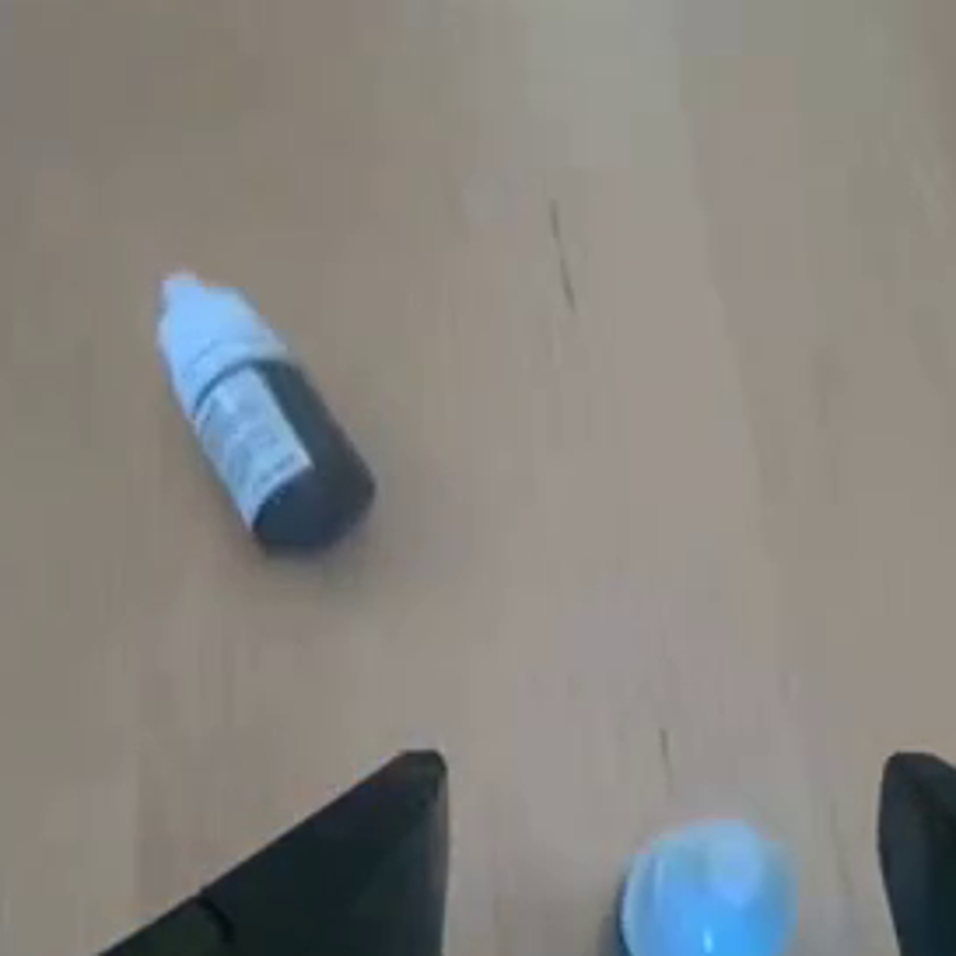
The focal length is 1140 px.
Set the gripper width for the white-labelled bottle: how wide is it?
1. 4.5 centimetres
2. 1.7 centimetres
3. 2.8 centimetres
Answer:
2
Could you estimate how far the white-labelled bottle is from the camera?
1. 8.4 centimetres
2. 15.8 centimetres
Answer:
2
